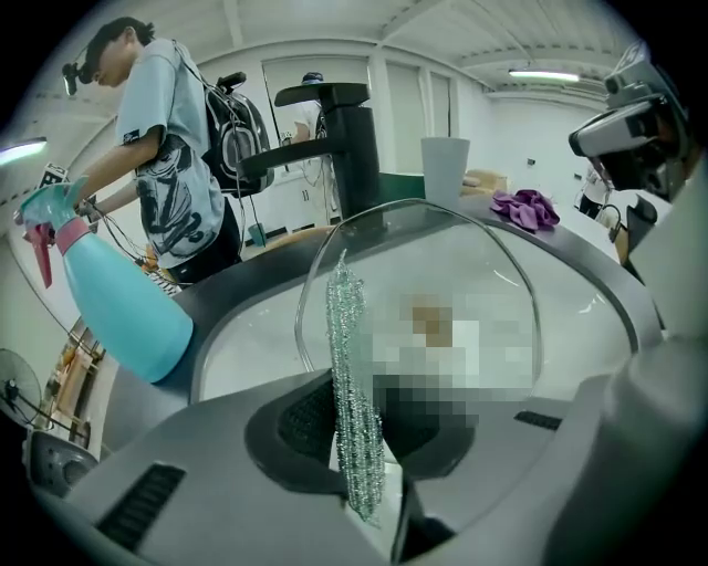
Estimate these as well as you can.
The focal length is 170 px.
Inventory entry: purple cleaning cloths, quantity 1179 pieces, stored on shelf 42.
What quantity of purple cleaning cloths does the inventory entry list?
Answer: 1179 pieces
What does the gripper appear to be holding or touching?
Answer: It appears to be touching a long, shiny, silvery-green strip of mesh-like material.
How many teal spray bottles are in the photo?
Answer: One
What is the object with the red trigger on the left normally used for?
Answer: Spraying liquid
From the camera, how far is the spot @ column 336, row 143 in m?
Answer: 0.15 m
